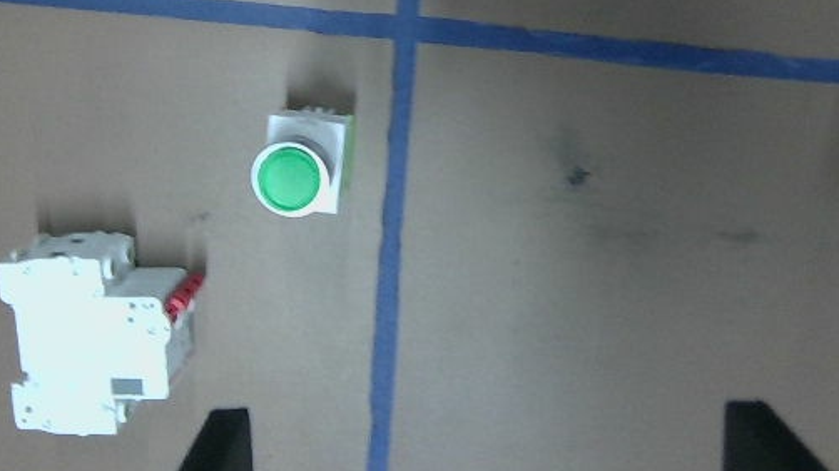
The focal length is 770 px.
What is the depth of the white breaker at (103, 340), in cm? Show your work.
Physical size ≈ 8.5 cm
Edge pixels: (97, 232), (109, 433)
Size in the image = sqrt((109 - 97)^2 + (433 - 232)^2) = 201 px
Depth = focal length * physical size / size in the image = 770 * 8.5 / 201 = 32.6 cm
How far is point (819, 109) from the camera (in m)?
0.33
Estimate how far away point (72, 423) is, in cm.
32.5
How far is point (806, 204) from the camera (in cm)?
33.6
